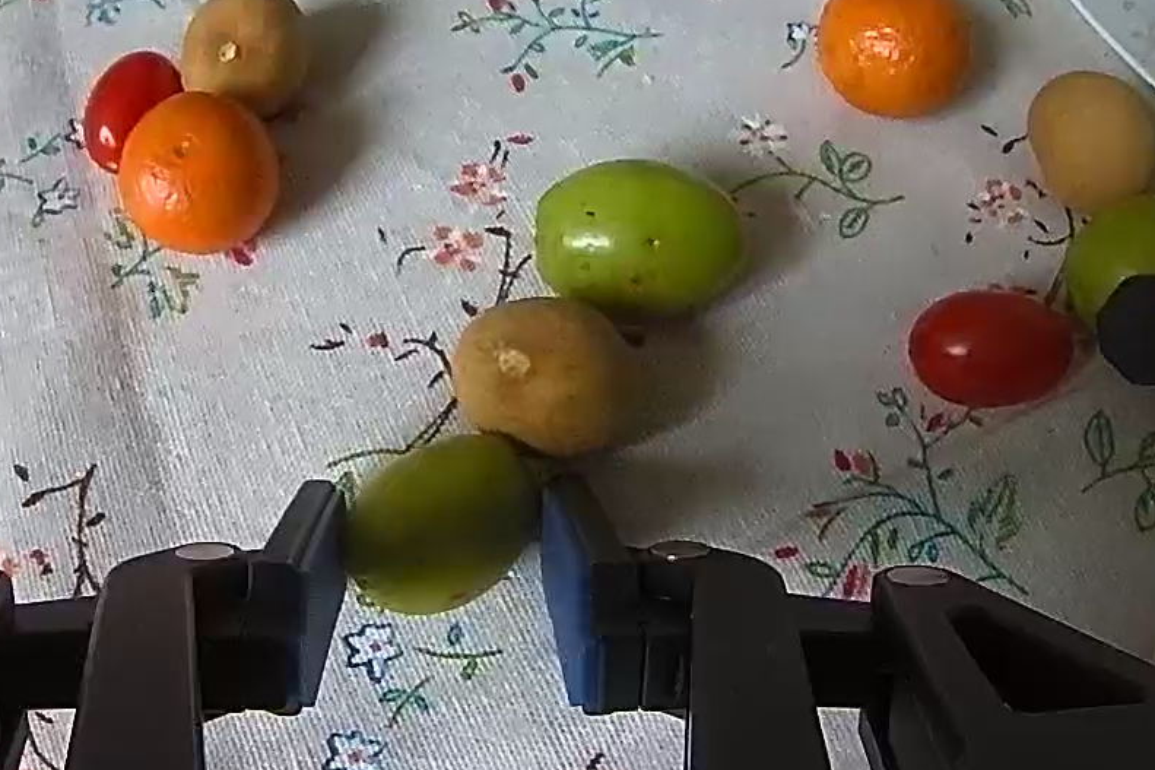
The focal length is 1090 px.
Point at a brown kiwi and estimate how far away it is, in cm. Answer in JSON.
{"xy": [546, 374], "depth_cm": 16.4}
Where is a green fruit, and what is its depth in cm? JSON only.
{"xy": [437, 528], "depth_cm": 13.9}
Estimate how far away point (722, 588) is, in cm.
9.5
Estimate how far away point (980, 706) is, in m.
0.069
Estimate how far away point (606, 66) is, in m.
0.228
